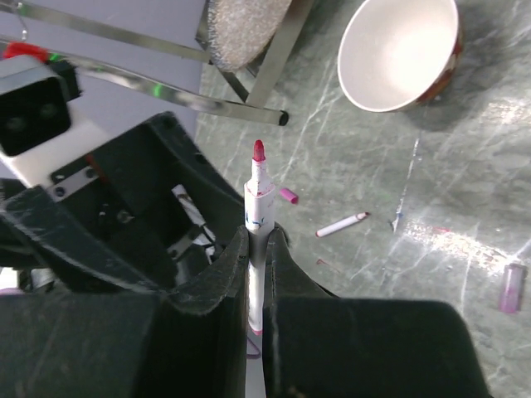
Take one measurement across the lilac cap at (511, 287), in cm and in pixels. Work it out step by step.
Physical size ≈ 4.4 cm
Edges: (507, 313), (516, 264)
Size in pixels = √((516 − 507)² + (313 − 264)²) = 50 px
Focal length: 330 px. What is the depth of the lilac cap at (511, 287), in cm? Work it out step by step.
Distance from the camera = focal length × physical size / size in pixels = 330 × 4.4 / 50 = 29.0 cm
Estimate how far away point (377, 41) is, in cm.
33.1
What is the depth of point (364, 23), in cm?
32.2
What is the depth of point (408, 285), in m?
0.35
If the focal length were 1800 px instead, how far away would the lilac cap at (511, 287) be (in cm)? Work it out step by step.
Distance from the camera = focal length × physical size / size in pixels = 1800 × 4.4 / 50 = 158.4 cm
